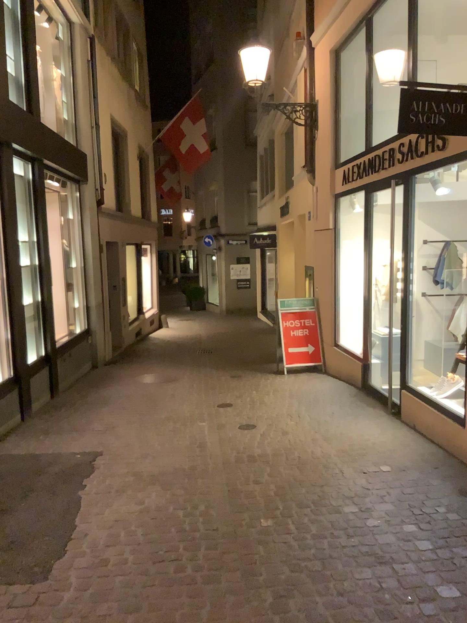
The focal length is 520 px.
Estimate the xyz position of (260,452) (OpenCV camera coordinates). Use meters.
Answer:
(0.24, 1.29, 4.53)

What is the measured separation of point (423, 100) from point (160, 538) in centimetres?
328

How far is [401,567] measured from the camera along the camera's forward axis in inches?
107

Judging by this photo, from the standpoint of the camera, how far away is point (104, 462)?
171 inches

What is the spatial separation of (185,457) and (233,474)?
56 cm

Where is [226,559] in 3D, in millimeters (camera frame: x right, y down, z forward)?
(-35, 1402, 2857)

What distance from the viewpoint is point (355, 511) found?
3.36 meters

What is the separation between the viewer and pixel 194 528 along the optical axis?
3209 mm

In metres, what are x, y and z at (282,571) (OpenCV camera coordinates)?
(0.26, 1.40, 2.73)

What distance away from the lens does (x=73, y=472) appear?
13.6ft

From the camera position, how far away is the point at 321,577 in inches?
105

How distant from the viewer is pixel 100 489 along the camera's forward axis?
3.81 meters

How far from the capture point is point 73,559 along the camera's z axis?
2.88 metres

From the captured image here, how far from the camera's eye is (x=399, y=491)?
3625mm
